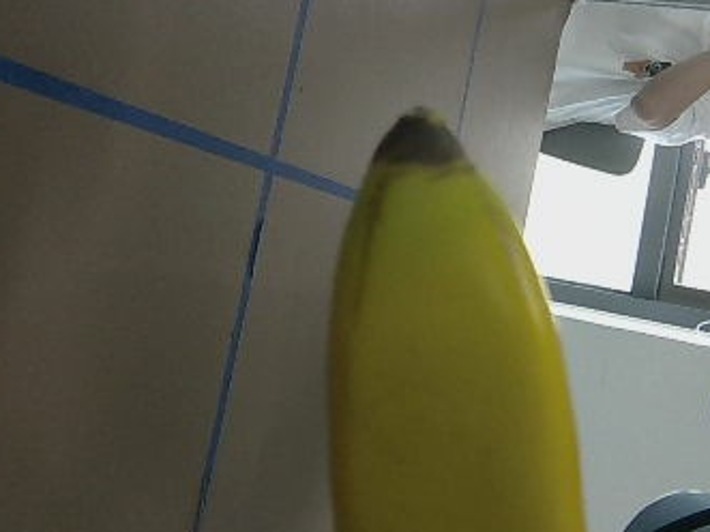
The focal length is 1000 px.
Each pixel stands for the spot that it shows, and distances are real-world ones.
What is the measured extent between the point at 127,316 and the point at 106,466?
8.3 centimetres

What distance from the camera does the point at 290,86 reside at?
65.7 centimetres

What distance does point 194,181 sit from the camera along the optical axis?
0.570 m

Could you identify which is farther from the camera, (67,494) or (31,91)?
(67,494)

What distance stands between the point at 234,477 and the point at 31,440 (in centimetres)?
23.2

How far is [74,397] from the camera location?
0.509 meters

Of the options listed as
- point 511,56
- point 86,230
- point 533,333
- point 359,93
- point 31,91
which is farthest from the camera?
point 511,56

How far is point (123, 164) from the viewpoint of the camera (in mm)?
506

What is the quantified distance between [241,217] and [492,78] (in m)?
0.544

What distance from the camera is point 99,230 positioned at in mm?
498

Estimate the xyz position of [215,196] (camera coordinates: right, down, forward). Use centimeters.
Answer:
(-8.4, -4.2, 59.6)

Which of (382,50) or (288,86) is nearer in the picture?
(288,86)

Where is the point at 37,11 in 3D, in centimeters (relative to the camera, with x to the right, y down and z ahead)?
(-13.8, -11.0, 42.5)

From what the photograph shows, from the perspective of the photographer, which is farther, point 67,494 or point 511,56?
point 511,56

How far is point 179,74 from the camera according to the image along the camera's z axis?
0.533 meters

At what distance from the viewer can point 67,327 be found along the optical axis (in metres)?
0.491

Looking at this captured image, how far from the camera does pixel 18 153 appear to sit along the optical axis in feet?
1.420

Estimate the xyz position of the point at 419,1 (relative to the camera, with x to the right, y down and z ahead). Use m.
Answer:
(0.055, -0.228, 0.842)

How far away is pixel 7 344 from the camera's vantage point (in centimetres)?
45.3

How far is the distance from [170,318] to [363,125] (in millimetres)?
272

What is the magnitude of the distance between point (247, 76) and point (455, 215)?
0.483 metres

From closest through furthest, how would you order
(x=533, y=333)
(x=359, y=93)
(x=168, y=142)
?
(x=533, y=333) → (x=168, y=142) → (x=359, y=93)

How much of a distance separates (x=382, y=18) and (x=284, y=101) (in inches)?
6.54
